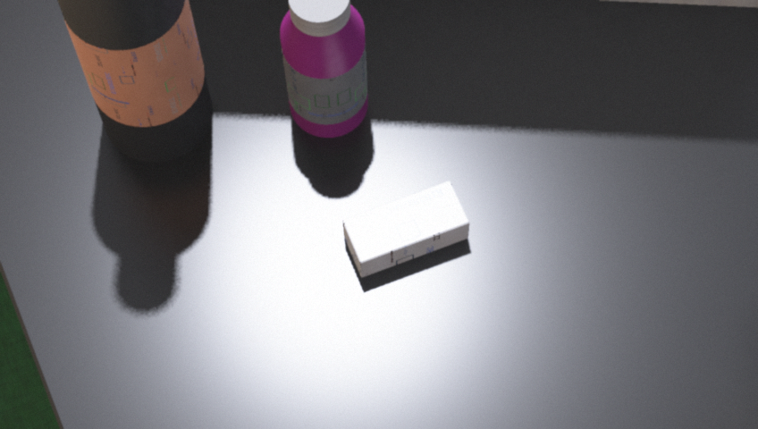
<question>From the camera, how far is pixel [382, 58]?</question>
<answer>0.862 m</answer>
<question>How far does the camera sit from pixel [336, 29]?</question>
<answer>0.759 m</answer>
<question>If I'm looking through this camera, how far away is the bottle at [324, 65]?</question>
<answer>0.773 m</answer>
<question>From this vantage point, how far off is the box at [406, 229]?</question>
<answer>0.794 m</answer>
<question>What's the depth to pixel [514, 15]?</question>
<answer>0.872 m</answer>
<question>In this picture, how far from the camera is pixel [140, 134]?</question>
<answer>0.808 m</answer>
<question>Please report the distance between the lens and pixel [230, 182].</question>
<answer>0.830 m</answer>
